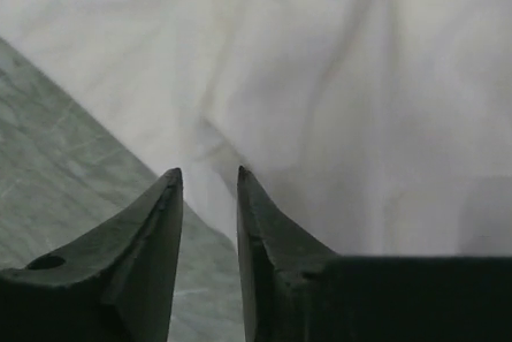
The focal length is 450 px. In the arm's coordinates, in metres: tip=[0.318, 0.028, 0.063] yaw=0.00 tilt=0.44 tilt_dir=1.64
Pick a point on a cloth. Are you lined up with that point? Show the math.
Cloth: at (351, 23)
Where the gripper would land: (215, 131)
Gap right in the picture ≈ 0.050 m
Gap up in the picture ≈ 0.044 m
Picture right, in the arm's axes = (cos(yaw), sin(yaw)) = (cos(0.00), sin(0.00)) = (1.000, 0.000)
Picture up, in the arm's axes = (-sin(yaw), cos(yaw)) = (0.000, 1.000)
Move = gap right · picture right + gap up · picture up = 0.050 · (1.000, 0.000) + 0.044 · (0.000, 1.000) = (0.050, 0.044) m
Goal = tip + move = (0.318, 0.028) + (0.050, 0.044) = (0.368, 0.072) m
Distance to move = √(0.050² + 0.044²) = 0.067 m
Lined up (within 0.02 m)? 0.067 ≥ 0.02, so no
